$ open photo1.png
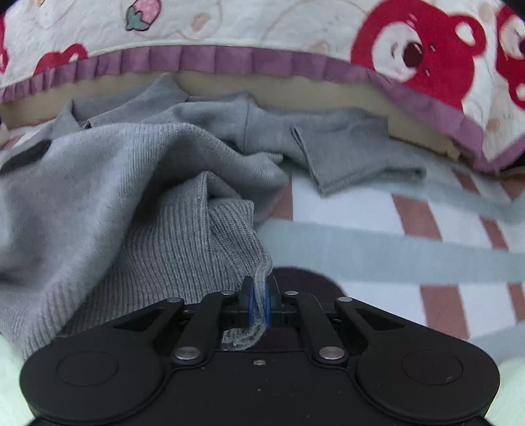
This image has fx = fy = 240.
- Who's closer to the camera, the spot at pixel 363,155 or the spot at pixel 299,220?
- the spot at pixel 299,220
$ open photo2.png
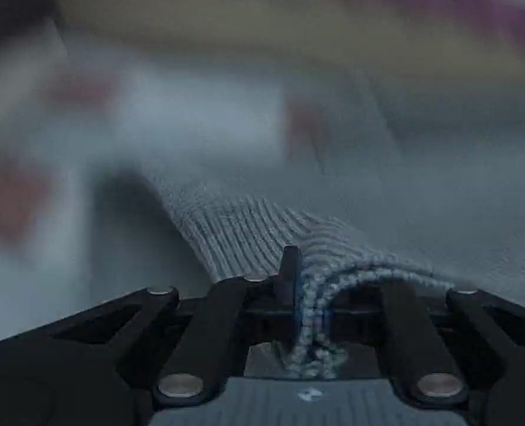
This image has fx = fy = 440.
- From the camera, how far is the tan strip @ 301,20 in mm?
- 360 mm
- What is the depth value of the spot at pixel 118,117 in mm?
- 325 mm
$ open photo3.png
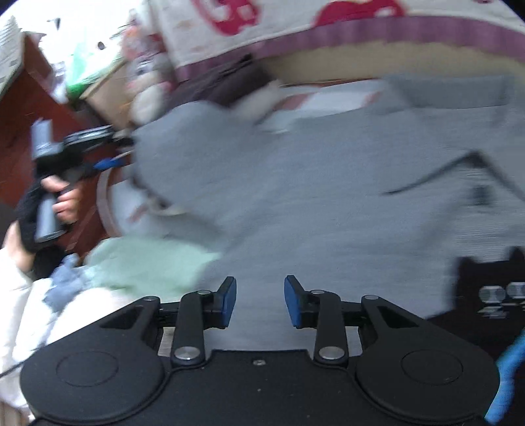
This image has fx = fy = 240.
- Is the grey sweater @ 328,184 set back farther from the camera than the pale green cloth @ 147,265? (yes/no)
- no
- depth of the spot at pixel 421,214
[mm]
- 191 mm
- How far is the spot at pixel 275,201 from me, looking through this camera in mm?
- 308 mm
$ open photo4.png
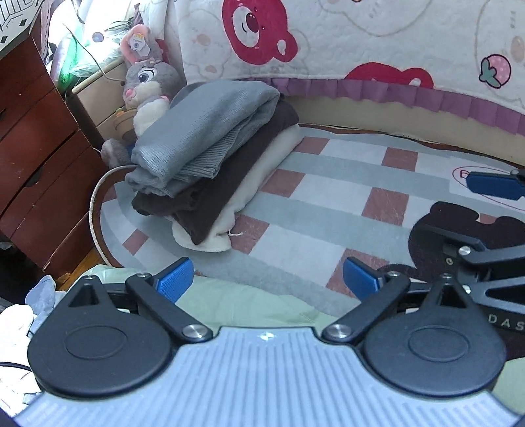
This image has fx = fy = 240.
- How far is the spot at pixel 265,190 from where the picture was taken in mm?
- 482 mm
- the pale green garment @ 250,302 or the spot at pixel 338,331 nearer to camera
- the spot at pixel 338,331
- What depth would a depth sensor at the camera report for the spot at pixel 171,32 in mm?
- 596 mm
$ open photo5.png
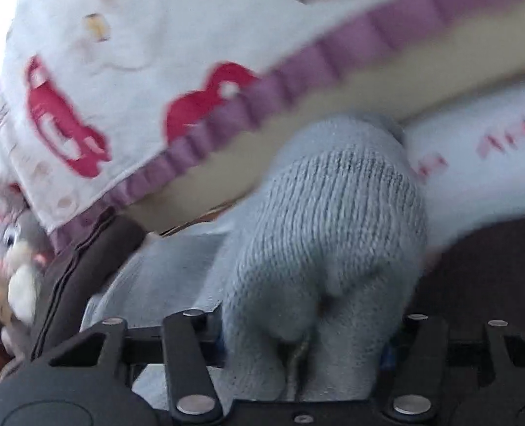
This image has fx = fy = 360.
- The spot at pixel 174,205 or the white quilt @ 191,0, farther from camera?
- the spot at pixel 174,205
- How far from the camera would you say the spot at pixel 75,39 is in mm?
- 431 mm
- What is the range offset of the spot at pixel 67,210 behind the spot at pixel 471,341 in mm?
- 642 mm
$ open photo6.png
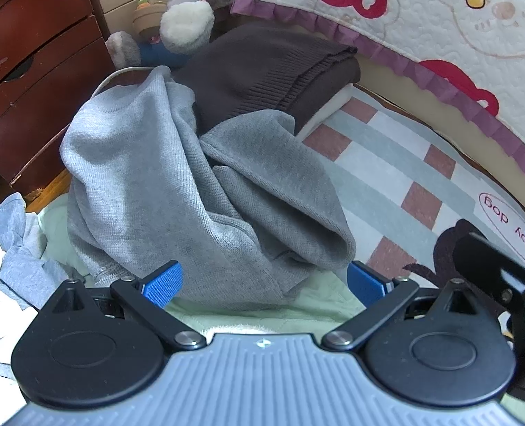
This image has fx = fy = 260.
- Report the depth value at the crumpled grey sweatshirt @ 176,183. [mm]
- 241 mm
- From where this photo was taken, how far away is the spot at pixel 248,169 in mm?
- 277 mm
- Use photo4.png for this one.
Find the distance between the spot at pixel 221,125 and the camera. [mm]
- 356 mm
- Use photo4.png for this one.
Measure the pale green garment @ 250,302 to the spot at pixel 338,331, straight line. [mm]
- 266 mm
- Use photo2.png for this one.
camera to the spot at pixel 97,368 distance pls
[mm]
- 69 mm
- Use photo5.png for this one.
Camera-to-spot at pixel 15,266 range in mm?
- 719 mm
